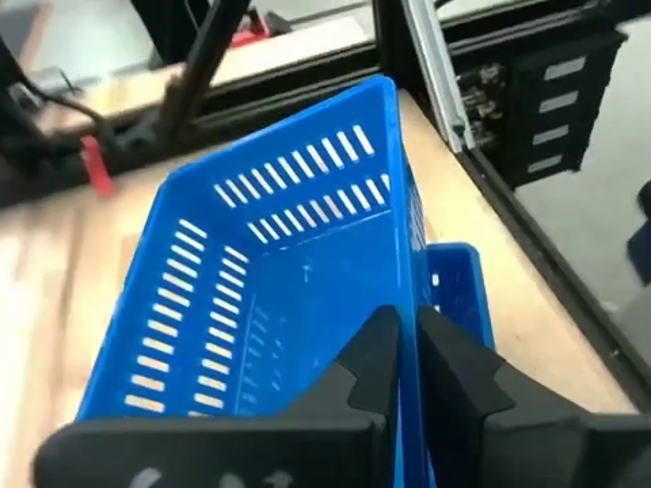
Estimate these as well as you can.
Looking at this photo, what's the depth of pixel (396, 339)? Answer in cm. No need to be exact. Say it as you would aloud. Eight centimetres.
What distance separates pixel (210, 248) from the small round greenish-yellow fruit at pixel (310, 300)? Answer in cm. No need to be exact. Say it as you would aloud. No small round greenish-yellow fruit visible.
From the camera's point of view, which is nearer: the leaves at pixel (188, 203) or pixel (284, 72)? No leaves in view.
